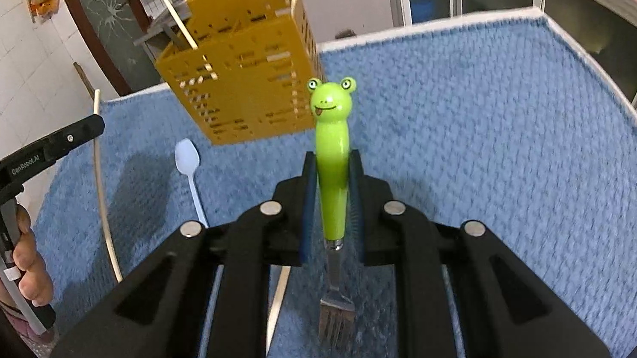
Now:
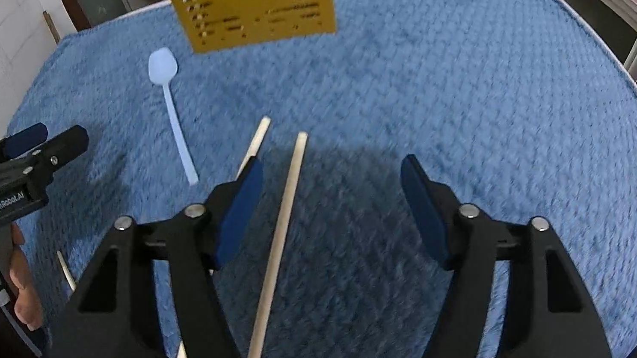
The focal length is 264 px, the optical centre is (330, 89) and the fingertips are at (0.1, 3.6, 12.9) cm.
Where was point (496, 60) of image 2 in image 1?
[481, 141]
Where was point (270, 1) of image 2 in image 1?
[268, 106]
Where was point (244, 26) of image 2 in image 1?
[249, 126]
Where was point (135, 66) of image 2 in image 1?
[164, 153]
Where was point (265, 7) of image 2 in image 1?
[264, 111]
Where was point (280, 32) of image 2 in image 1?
[282, 129]
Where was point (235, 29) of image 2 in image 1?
[243, 128]
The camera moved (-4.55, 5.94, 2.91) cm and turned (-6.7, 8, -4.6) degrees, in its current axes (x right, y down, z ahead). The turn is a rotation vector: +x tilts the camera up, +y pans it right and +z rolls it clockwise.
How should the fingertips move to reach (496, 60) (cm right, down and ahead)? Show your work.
Same point in image 1: (481, 141)
Lens distortion: too large to triangulate
Depth ≈ 20.6 cm
Right of the camera ≈ 15.3 cm
Down from the camera ≈ -2.7 cm
From the fingertips = (right, down, depth) - fingertips = (15.3, -2.7, 20.6) - (0.1, 3.6, 12.9) = (15.2, -6.3, 7.7) cm
Between the fingers? no
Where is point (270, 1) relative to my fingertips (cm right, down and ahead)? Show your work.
Same point in image 1: (268, 106)
Lens distortion: too large to triangulate
Depth ≈ 22.0 cm
Right of the camera ≈ -5.3 cm
Down from the camera ≈ -7.8 cm
From the fingertips = (right, down, depth) - fingertips = (-5.3, -7.8, 22.0) - (0.1, 3.6, 12.9) = (-5.4, -11.4, 9.1) cm
Between the fingers? no
